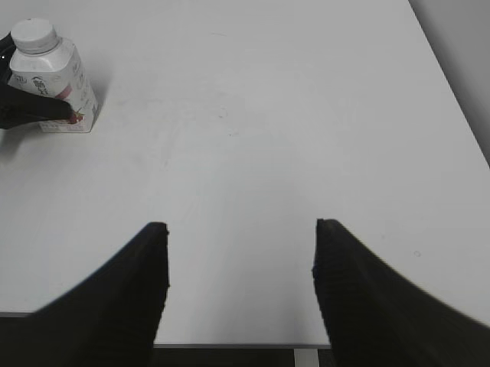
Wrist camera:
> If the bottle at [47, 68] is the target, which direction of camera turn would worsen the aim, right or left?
Right
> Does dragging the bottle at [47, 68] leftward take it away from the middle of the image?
Yes
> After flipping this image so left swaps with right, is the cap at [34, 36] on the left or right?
Right
